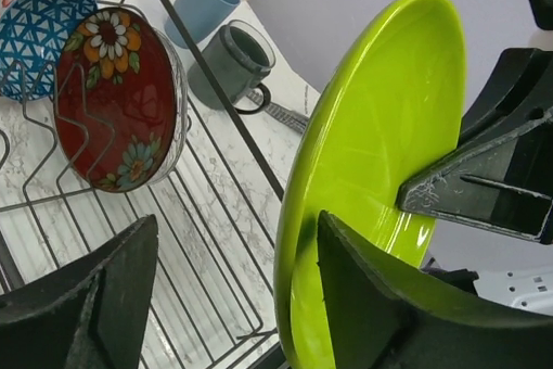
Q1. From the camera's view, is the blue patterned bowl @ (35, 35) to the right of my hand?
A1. No

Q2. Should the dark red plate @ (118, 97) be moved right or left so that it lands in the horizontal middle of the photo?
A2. right

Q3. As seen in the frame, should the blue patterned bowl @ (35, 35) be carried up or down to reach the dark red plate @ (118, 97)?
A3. down

